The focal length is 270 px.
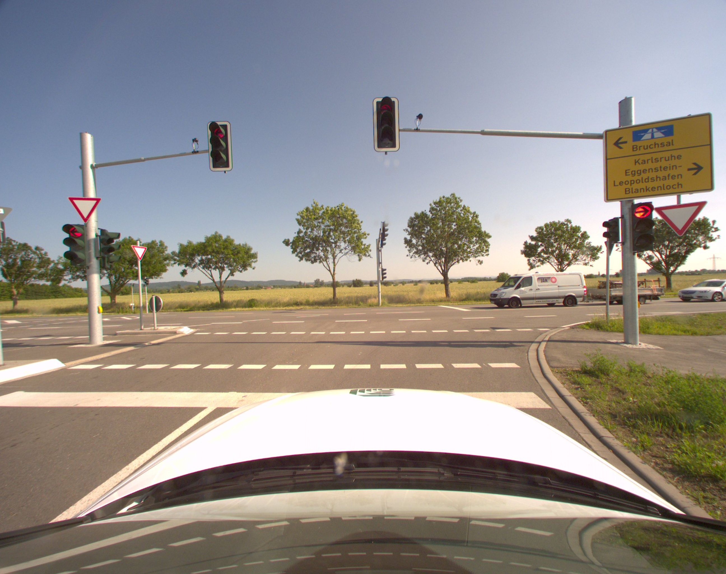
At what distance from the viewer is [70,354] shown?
6583 millimetres

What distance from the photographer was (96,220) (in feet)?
26.2

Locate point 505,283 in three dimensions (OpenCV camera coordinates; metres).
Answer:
(9.85, -0.15, 19.44)

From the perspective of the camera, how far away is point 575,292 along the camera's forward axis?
58.0ft

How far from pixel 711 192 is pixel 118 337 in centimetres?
1685

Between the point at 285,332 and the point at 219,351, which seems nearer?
the point at 219,351

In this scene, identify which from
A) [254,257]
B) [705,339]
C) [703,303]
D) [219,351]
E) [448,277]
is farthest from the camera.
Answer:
[254,257]

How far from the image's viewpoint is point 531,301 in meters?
17.7

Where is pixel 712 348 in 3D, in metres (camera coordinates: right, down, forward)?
(8.18, 1.47, 6.44)

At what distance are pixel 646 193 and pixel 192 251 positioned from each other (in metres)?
36.5

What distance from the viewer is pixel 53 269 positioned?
34.1 m

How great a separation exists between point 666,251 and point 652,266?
2709 mm

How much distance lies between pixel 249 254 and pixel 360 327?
101ft

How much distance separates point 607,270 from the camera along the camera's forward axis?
29.7 ft

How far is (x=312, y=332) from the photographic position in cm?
938

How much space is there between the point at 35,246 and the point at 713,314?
65.8m

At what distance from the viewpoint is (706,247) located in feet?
101

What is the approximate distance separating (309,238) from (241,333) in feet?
82.5

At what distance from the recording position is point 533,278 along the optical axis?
17.7 metres

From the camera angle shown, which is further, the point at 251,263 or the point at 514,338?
the point at 251,263

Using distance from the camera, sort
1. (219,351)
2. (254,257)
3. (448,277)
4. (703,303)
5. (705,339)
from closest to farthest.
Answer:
(219,351), (705,339), (703,303), (448,277), (254,257)

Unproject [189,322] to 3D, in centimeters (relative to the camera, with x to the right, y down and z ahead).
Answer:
(-924, 190, 1402)

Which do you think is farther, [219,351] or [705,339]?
[705,339]
